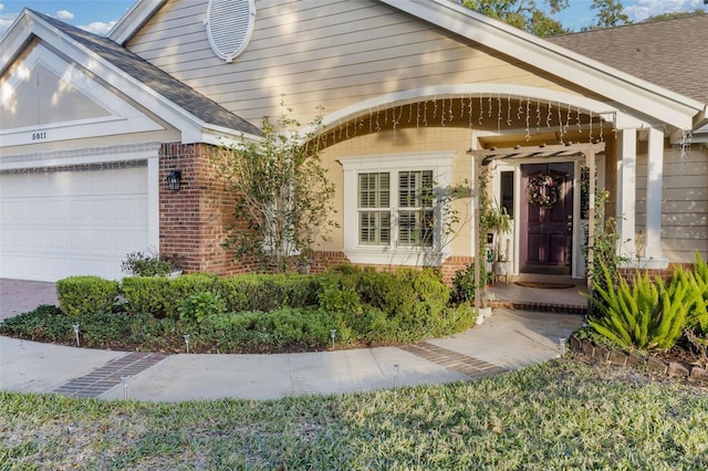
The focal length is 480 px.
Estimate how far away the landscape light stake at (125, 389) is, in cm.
391.0
